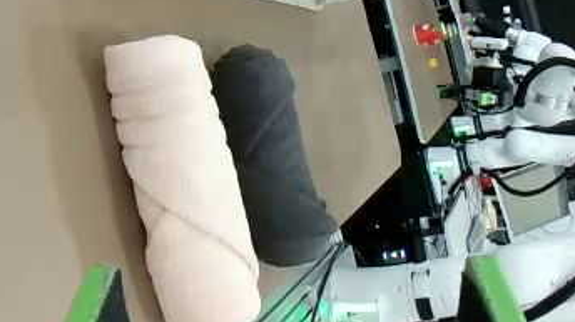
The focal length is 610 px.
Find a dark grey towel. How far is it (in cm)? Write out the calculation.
Location: (291, 224)
Edges: (245, 45), (303, 262)
Span in pixels = √((303 - 245)² + (262 - 45)²) = 225 px
True span ≈ 20.8 cm
Depth = focal length · true span / span in pixels = 610 · 20.8 / 225 = 56.4 cm
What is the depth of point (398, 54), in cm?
196.5
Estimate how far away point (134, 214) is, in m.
0.432
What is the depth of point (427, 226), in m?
2.162
